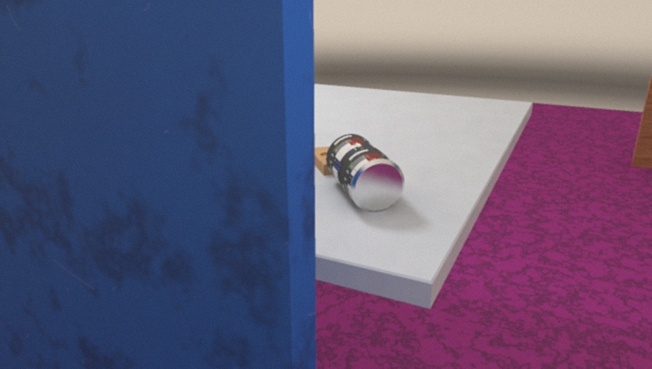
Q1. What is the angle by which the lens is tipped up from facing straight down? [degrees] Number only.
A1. 69

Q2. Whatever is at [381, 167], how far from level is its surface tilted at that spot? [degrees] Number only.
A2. 88

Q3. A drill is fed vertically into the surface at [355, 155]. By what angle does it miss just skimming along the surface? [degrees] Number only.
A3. 59

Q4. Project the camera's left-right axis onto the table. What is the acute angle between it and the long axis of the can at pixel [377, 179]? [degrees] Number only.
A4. 76

